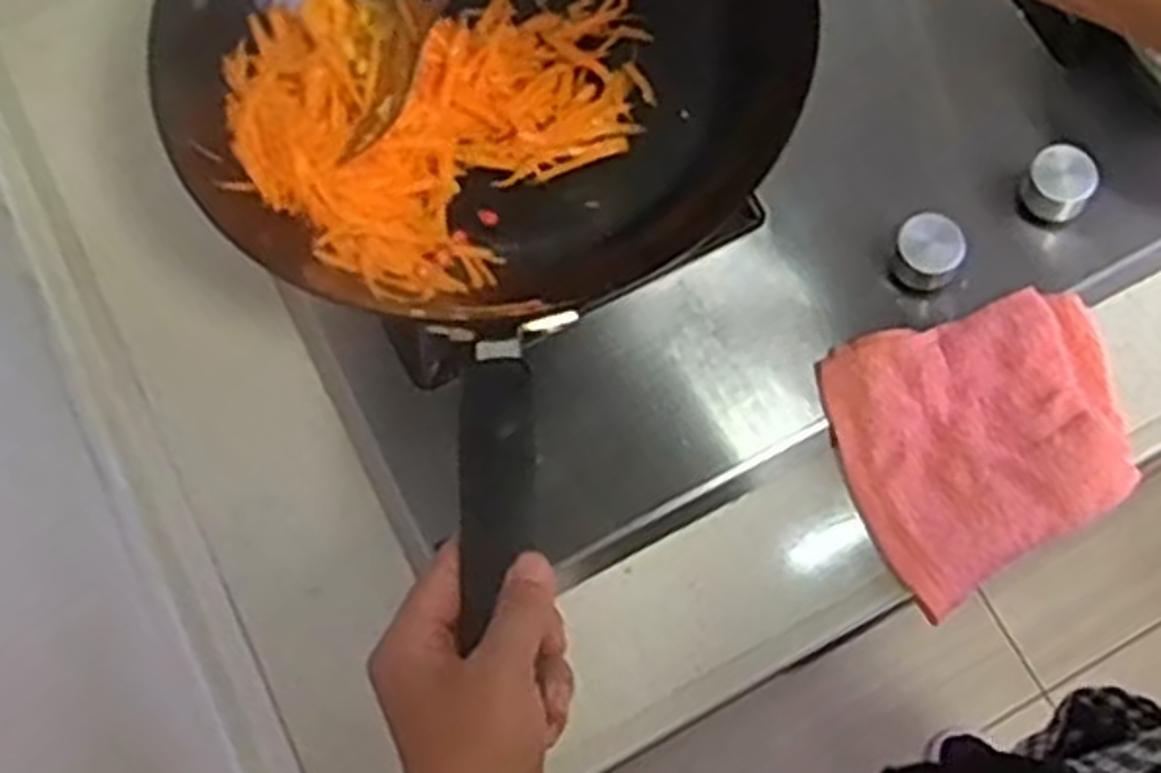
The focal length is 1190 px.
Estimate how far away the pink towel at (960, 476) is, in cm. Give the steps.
Edges: (861, 335), (945, 617)
True size ≈ 15.9 cm
Size in the image = √((945 − 861)² + (617 − 335)²) = 294 px
Depth = focal length × true size / size in the image = 1190 × 15.9 / 294 = 64.4 cm
